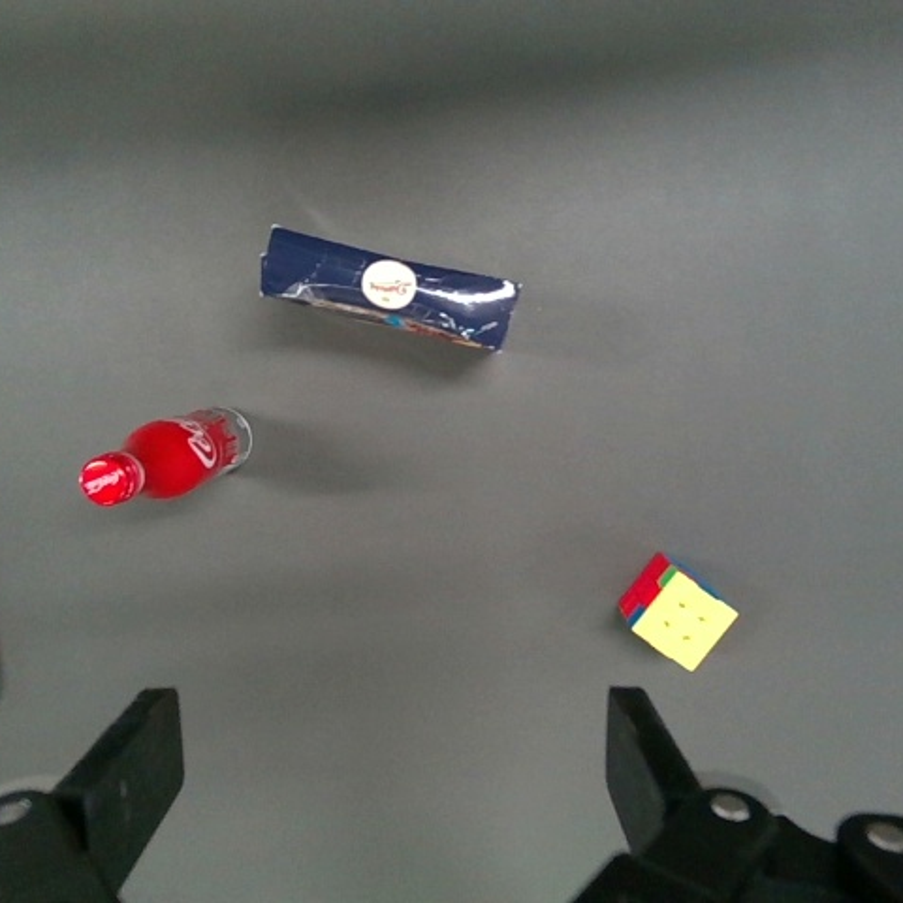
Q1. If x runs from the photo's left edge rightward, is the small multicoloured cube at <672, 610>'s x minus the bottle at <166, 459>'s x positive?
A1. yes

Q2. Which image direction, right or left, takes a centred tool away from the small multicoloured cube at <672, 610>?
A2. left

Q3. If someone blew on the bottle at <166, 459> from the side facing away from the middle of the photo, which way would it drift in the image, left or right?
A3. right

